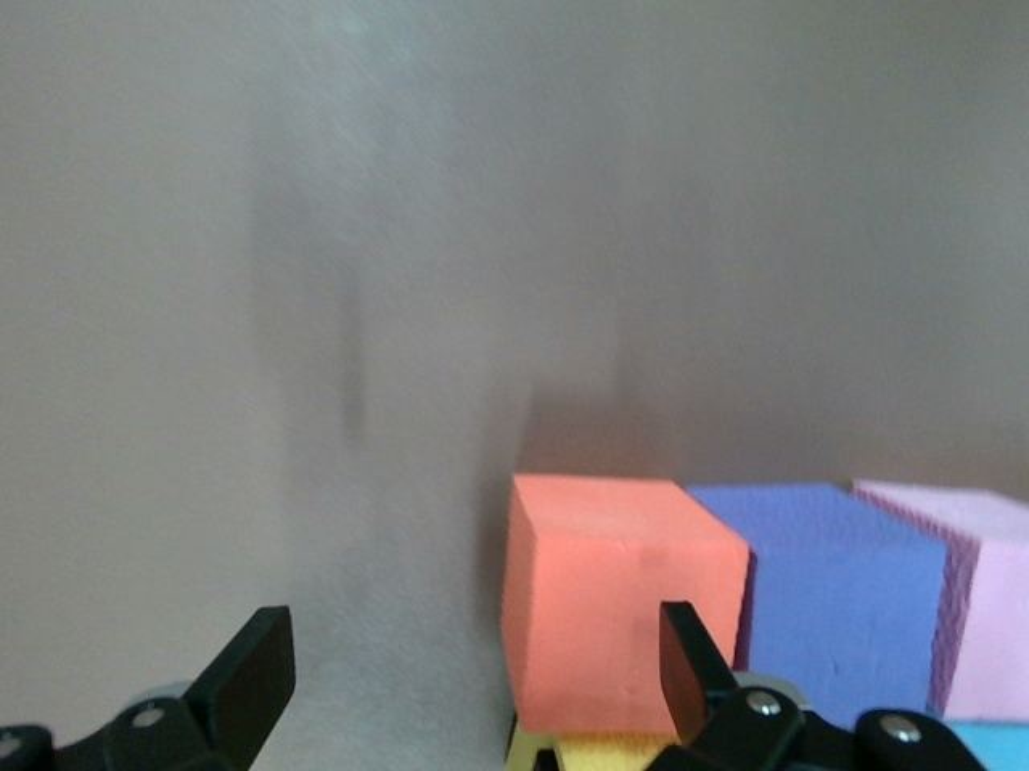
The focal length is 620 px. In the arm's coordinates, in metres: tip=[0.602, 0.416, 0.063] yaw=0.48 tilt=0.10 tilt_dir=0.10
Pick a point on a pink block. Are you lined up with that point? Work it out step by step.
Pink block: pixel (981, 649)
Spot straight below the gripper: (470, 524)
Offset right in the image ≈ 0.155 m
Offset up in the image ≈ -0.027 m
Image right, in the arm's axes = (cos(yaw), sin(yaw)) = (cos(0.48), sin(0.48)) = (0.887, 0.462)
Image up, in the arm's axes = (-sin(yaw), cos(yaw)) = (-0.462, 0.887)
Move = offset right × image right + offset up × image up = 0.155 × (0.887, 0.462) + (-0.027) × (-0.462, 0.887) = (0.150, 0.048) m
Target = tip + move = (0.602, 0.416) + (0.150, 0.048) = (0.752, 0.464) m
Length of the move = √(0.150² + 0.048²) = 0.157 m
Lined up (within 0.02 m)? 0.157 ≥ 0.02, so no
